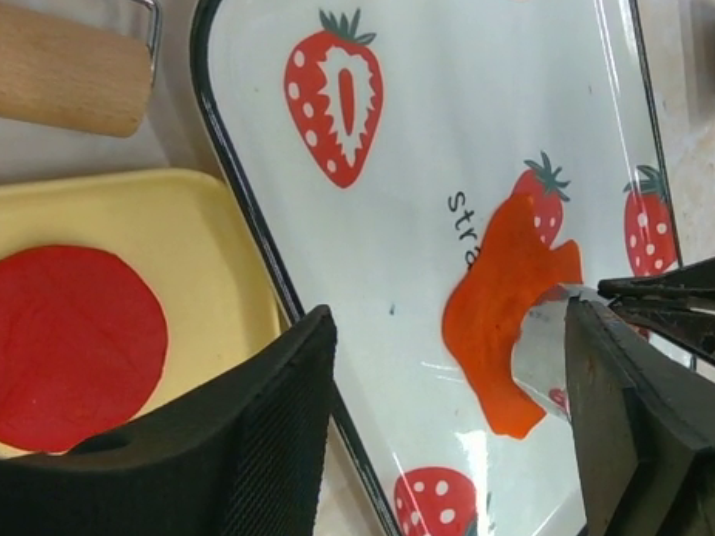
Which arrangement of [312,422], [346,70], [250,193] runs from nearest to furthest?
[312,422], [250,193], [346,70]

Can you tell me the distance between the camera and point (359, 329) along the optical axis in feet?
0.941

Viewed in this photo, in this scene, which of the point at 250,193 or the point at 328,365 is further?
the point at 250,193

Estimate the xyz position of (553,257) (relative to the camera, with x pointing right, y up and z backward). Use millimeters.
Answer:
(109, 6, -359)

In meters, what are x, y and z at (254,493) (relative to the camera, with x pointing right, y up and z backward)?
(-0.012, -0.027, -0.084)

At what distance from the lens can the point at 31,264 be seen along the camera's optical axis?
0.704ft

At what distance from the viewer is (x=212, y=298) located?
0.250m

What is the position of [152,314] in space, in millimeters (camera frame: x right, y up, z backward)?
(-67, -15, -237)

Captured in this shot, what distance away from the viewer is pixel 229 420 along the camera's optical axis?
8.6 cm

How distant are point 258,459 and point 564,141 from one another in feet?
1.018

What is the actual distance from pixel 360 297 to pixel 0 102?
147mm

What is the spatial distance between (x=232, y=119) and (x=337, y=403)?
119mm

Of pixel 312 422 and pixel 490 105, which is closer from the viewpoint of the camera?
pixel 312 422

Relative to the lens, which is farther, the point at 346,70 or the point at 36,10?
the point at 346,70

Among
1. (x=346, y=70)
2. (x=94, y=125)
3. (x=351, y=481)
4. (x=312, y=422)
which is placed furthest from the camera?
(x=351, y=481)

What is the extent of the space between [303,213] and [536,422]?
0.192 m

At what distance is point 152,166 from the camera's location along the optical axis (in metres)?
0.236

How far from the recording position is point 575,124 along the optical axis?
0.356m

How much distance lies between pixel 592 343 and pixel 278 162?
16.2 centimetres

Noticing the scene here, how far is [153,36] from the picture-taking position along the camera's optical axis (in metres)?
0.228

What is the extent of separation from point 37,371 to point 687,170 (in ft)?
1.341

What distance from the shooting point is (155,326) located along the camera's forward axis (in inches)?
9.36

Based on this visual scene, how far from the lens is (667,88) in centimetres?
41.4
